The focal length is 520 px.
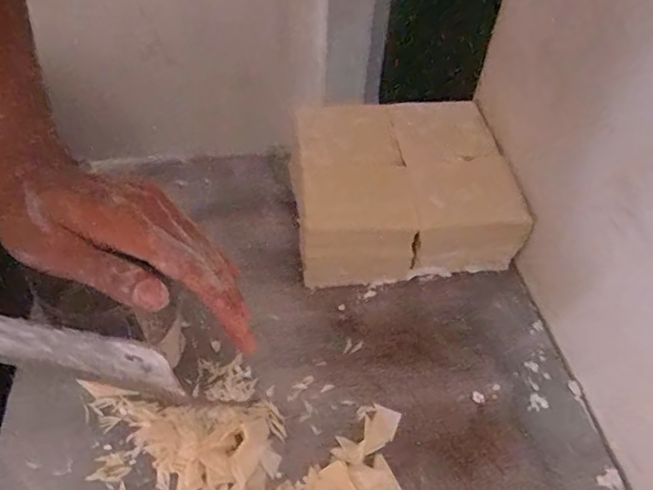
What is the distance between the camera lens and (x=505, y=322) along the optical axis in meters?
0.40

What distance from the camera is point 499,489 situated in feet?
1.02

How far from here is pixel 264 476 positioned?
0.31 meters

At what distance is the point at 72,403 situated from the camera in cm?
32.3

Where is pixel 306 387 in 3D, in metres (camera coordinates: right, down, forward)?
(-0.015, 0.100, 0.352)

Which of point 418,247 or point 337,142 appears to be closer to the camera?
point 418,247

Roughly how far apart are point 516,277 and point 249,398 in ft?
0.77

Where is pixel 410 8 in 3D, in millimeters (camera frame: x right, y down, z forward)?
(81, -234, 563)

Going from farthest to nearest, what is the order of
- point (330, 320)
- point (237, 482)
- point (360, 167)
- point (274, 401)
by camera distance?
point (360, 167)
point (330, 320)
point (274, 401)
point (237, 482)

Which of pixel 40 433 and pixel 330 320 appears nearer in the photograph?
pixel 40 433

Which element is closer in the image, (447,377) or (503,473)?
(503,473)

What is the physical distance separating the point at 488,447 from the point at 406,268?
0.15 metres

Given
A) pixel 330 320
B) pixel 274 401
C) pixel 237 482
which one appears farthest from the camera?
pixel 330 320

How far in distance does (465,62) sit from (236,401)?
36.3 centimetres

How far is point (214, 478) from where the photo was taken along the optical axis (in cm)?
29.4

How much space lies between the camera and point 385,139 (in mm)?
464

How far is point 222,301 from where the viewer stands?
281 mm

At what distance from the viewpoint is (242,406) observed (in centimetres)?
33.6

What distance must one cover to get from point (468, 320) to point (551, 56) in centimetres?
19.7

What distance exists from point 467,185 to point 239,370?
0.750 ft

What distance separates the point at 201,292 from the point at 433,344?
18.8cm

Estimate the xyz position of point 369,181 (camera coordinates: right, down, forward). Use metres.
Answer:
(0.032, -0.048, 0.429)

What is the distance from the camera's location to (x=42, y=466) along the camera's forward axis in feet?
0.96
